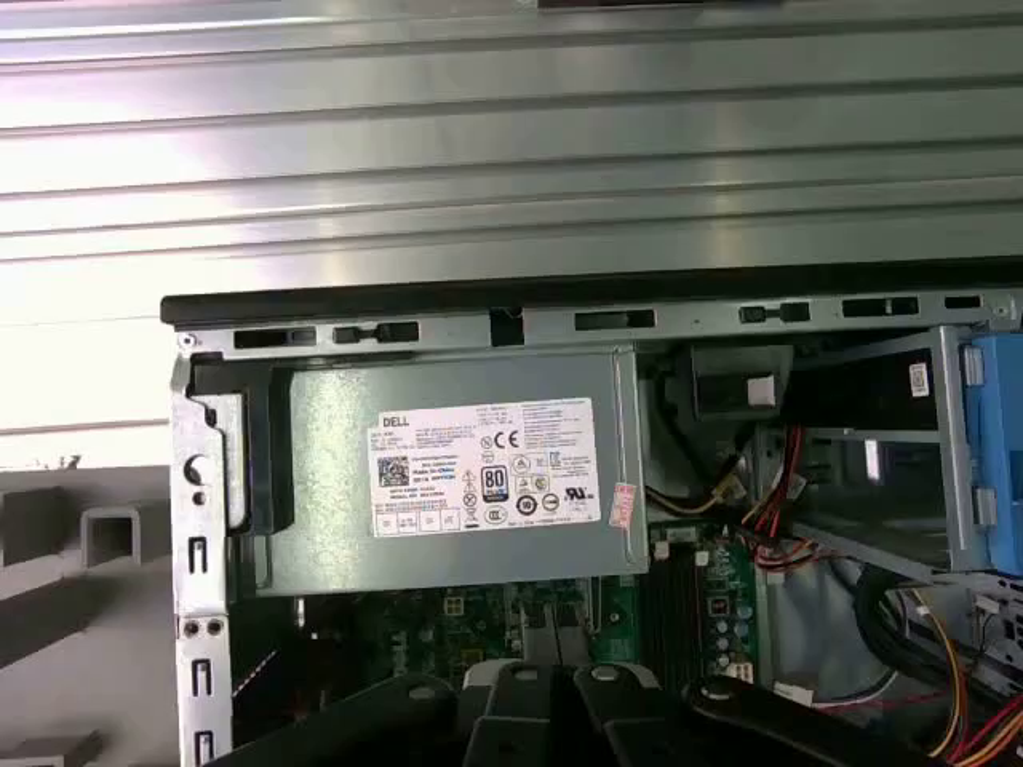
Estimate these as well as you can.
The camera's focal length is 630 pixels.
**Question:** Camera-frame coordinates of the white sticker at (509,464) (x right, y down, z forward), in inches?
**Answer:** (0.0, 1.0, 8.5)

